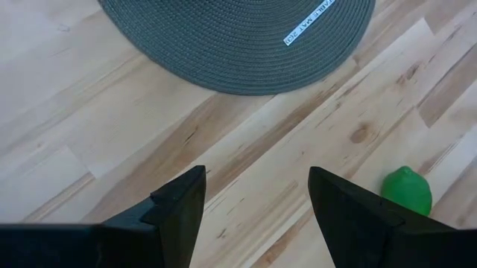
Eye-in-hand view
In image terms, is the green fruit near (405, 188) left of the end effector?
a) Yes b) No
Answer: b)
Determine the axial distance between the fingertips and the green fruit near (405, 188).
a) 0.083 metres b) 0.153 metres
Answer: b)
